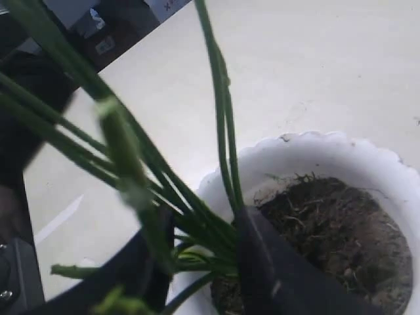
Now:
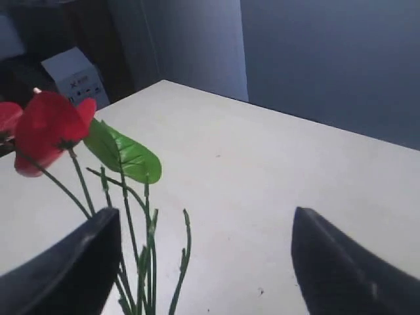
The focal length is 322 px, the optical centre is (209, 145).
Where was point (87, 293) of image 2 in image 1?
on the gripper
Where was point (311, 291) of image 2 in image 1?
on the gripper
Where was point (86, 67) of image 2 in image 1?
out of view
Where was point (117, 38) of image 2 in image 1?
out of view
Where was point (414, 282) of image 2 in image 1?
on the gripper
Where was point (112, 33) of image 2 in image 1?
out of view
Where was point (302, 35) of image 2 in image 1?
out of view
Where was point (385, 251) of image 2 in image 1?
out of view
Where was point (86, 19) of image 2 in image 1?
out of view
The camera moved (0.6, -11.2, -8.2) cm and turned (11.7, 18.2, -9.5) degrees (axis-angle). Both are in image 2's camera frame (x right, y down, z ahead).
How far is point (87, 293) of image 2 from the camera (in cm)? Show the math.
Match in image 1: it moves with the camera, so can't triangulate
Estimated depth: about 9.0 cm
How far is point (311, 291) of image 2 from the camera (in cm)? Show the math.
Match in image 1: it moves with the camera, so can't triangulate
Estimated depth: about 10.2 cm
